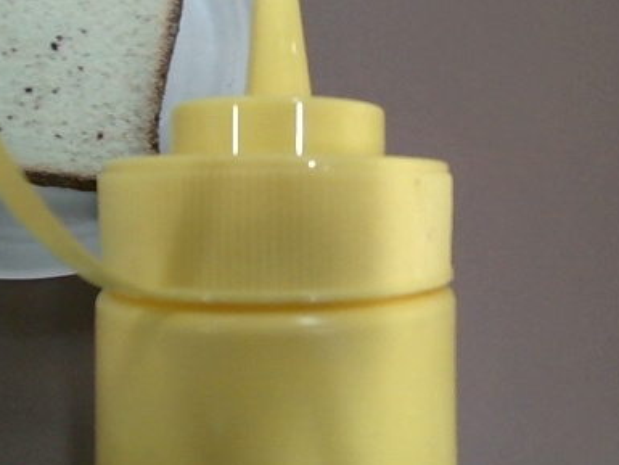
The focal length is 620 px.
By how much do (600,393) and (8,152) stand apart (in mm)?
283

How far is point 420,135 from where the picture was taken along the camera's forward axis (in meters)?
0.289

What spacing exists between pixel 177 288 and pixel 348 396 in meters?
0.027

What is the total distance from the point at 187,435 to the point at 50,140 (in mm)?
182

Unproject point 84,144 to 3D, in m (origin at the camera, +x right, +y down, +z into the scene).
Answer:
(-0.085, -0.033, 0.238)

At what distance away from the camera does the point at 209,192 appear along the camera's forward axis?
83 millimetres

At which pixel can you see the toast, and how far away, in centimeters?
[20, 8], 23.8 centimeters

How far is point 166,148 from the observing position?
0.257 metres

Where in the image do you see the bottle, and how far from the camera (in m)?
(275, 378), 0.081 m

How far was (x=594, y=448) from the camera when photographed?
29.5cm

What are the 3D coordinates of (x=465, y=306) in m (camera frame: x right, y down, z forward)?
(0.073, 0.034, 0.286)

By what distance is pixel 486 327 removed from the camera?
28.8 centimetres

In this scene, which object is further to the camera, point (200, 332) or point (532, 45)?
point (532, 45)

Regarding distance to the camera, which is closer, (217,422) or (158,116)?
(217,422)

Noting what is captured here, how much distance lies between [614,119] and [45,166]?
0.896 ft

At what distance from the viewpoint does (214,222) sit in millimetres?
82

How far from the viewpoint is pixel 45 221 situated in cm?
23.0

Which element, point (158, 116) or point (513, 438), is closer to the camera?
point (158, 116)

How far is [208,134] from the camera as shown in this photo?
0.096 meters
